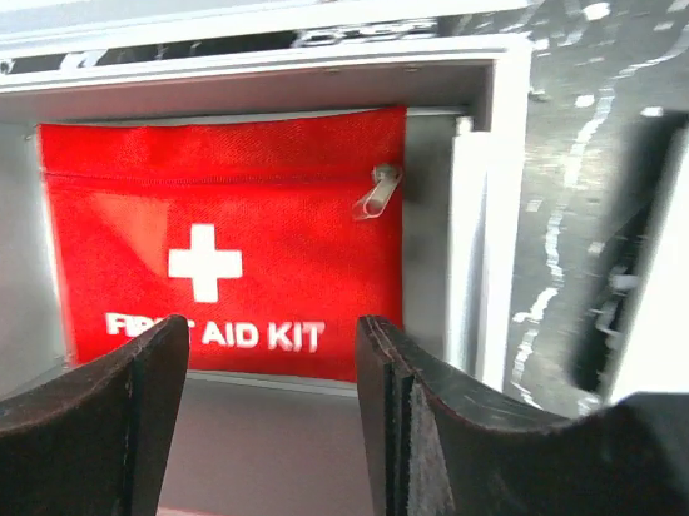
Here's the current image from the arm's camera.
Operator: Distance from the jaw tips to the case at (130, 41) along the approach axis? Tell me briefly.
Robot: Roughly 6.4 centimeters.
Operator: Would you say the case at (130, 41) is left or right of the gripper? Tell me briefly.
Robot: Looks like left.
